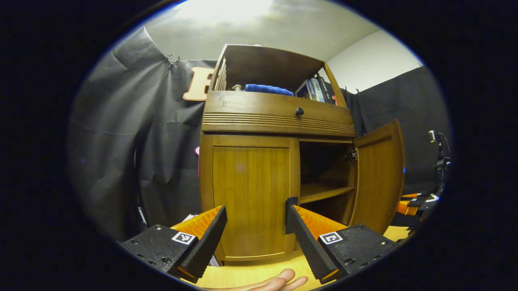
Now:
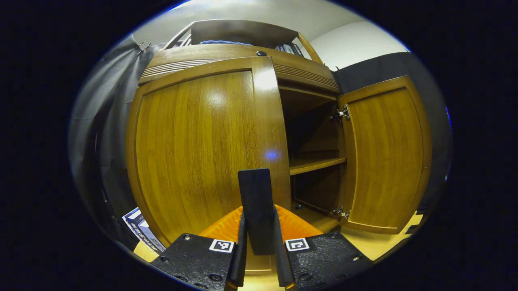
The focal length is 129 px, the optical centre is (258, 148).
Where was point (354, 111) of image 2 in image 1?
[361, 154]
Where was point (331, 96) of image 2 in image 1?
[348, 140]
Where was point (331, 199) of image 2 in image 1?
[338, 217]
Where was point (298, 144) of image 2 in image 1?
[318, 172]
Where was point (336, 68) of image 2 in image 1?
[357, 90]
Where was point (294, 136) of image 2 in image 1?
[315, 165]
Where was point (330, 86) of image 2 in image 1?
[348, 132]
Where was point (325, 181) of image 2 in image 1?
[335, 203]
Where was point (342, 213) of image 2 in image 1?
hidden
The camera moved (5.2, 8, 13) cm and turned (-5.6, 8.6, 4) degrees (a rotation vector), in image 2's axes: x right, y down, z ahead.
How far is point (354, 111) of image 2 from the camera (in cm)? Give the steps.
Match in image 1: (361, 154)
Lens distortion: too large to triangulate
Depth by eye ≈ 27.3 cm
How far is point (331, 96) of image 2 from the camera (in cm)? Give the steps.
Match in image 1: (348, 140)
Lens distortion: too large to triangulate
Depth by eye ≈ 31.5 cm
